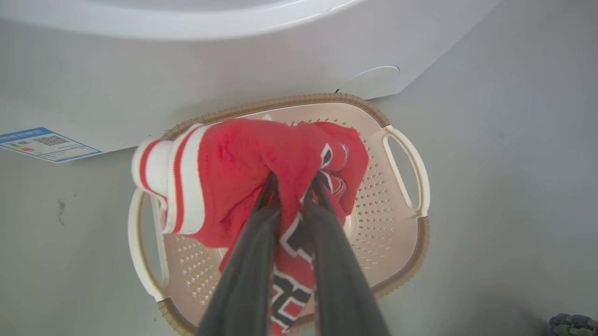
The point at 51,264 appears at a camera distance of 34.7 cm.
In the comparison between the point at 436,234 and the point at 111,229, the closer to the camera is the point at 111,229.
The distance from the camera to the point at 491,59 minus the distance to the point at 363,194 comes out to 16.4 cm.
Measured from the camera, the point at 58,280 is 34.2 cm away.
Between the point at 363,194 and the point at 436,234, the distance is 17.2 cm.
The picture puts the point at 366,247 at a depth of 36.0 cm.
